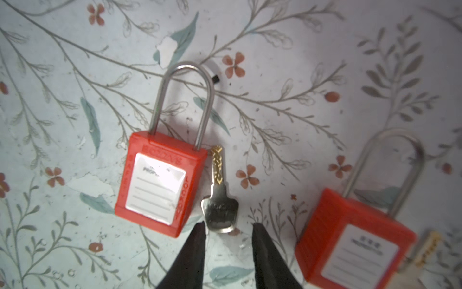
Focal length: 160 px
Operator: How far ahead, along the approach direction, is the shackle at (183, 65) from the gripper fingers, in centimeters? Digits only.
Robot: 4.1
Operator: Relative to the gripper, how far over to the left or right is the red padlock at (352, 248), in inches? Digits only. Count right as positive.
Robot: 2.5
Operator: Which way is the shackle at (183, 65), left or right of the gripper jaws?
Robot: left
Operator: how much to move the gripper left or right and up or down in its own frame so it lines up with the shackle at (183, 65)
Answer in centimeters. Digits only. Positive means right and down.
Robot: -2.5, -8.1
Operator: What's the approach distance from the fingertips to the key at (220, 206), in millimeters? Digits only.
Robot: 13
